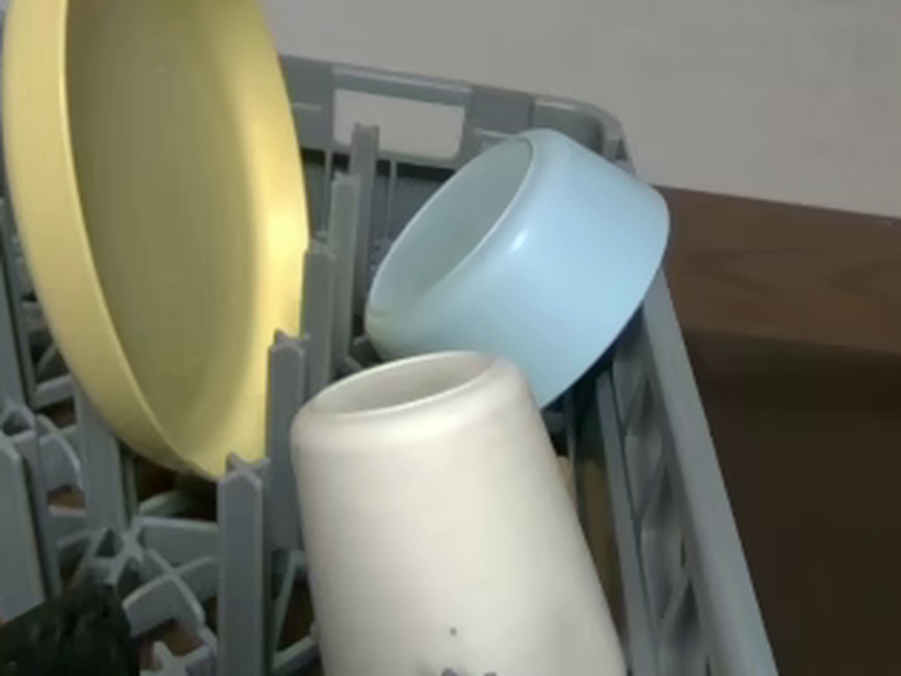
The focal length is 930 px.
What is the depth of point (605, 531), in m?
0.293
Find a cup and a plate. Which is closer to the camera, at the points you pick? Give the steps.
Cup: pixel (449, 557), depth: about 19.7 cm
Plate: pixel (158, 186), depth: about 30.4 cm
Comparison: 19.7 < 30.4
Closer to the camera: cup
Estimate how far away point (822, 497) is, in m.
0.378
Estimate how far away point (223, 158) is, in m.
0.344
